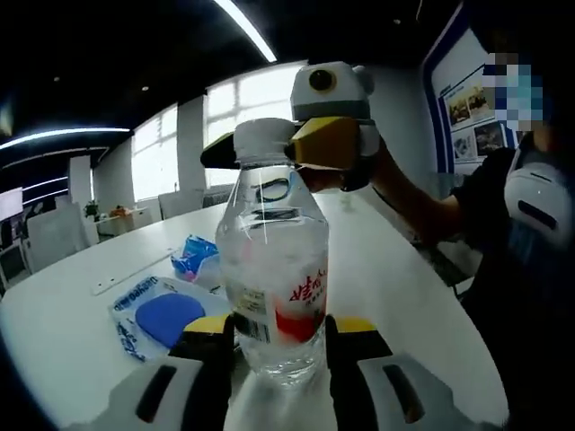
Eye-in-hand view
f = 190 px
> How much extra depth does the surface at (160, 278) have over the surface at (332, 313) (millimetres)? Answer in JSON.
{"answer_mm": 45}
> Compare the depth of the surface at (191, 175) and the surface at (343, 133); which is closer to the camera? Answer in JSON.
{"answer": "surface at (343, 133)"}
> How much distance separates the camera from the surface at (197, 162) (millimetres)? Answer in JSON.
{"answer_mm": 2811}
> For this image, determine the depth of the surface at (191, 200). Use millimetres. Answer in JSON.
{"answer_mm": 1762}
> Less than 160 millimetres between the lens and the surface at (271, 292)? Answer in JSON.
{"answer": true}
